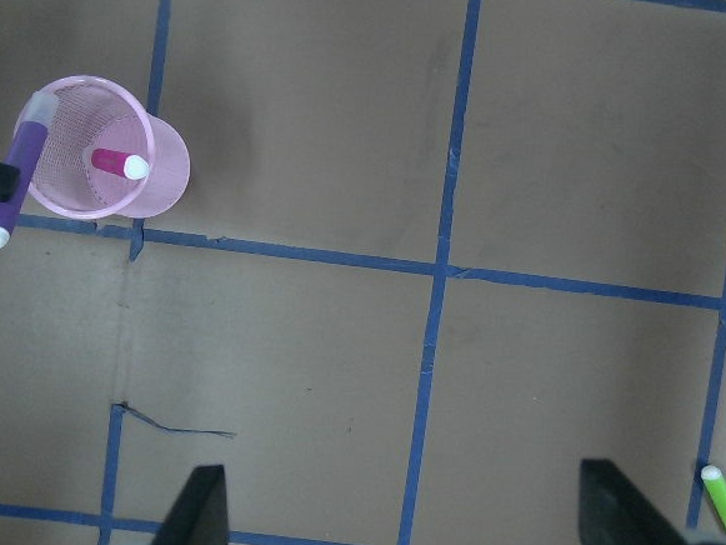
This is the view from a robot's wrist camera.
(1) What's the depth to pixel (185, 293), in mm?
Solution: 470 mm
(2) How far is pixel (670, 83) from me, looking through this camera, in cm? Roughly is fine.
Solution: 47 cm
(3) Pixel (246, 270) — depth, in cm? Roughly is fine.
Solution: 47 cm
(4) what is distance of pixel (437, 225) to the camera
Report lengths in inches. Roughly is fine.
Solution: 19 in
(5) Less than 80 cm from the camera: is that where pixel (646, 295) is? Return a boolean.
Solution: true
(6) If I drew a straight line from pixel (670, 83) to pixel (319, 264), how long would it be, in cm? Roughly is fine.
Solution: 32 cm
